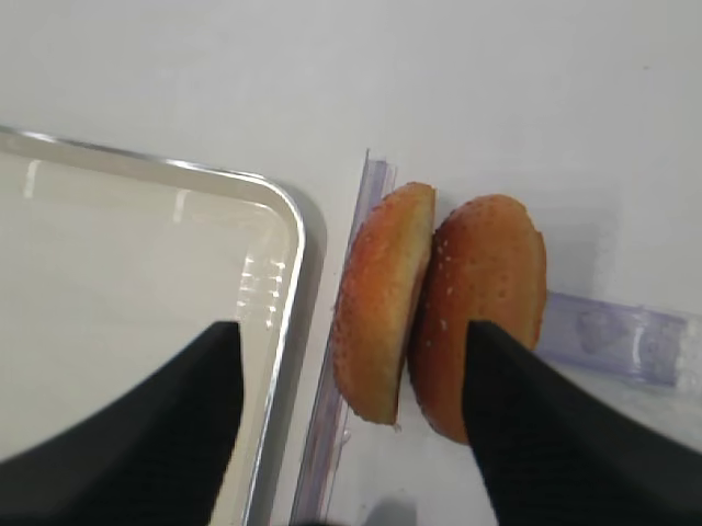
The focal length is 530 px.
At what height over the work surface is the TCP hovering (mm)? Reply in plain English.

The tool tip's height over the work surface is 144 millimeters.

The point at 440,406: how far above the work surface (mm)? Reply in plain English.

Measured up from the work surface, the point at 440,406 is at 79 millimeters.

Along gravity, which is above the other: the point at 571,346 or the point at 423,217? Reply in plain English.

Of the point at 571,346 and the point at 423,217, the point at 423,217 is higher.

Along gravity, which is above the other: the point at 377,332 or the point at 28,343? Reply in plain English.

The one that's higher is the point at 377,332.

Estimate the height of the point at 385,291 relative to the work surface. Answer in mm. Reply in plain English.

The point at 385,291 is 97 millimeters above the work surface.

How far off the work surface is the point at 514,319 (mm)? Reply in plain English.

Measured up from the work surface, the point at 514,319 is at 96 millimeters.

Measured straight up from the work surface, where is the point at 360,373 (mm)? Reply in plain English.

Measured up from the work surface, the point at 360,373 is at 86 millimeters.

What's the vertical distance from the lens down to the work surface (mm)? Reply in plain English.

The lens's height over the work surface is 268 millimeters.

